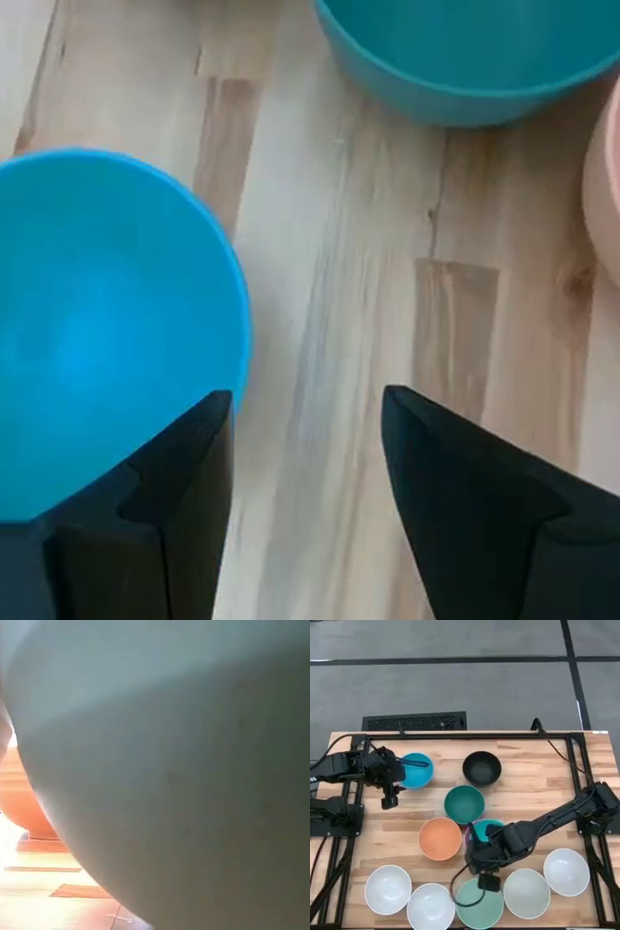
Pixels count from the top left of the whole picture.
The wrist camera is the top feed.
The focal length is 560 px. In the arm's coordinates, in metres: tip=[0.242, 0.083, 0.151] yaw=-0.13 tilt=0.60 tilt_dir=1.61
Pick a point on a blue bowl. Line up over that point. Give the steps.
Blue bowl: at (57, 329)
Where the gripper would land: (313, 438)
Gap right in the picture ~ -0.124 m
Gap up in the picture ~ 0.051 m
Picture right, in the arm's axes = (cos(yaw), sin(yaw)) = (cos(-0.13), sin(-0.13)) = (0.992, -0.130)
Picture up, in the arm's axes = (-sin(yaw), cos(yaw)) = (0.130, 0.992)
Move = gap right * picture right + gap up * picture up = -0.124 * (0.992, -0.130) + 0.051 * (0.130, 0.992) = (-0.116, 0.067) m
Goal = tip + move = (0.242, 0.083) + (-0.116, 0.067) = (0.126, 0.150) m
Distance to move = sqrt((-0.116)**2 + 0.067**2) = 0.134 m
Lined up already (within 0.02 m)? 0.134 >= 0.02, so no
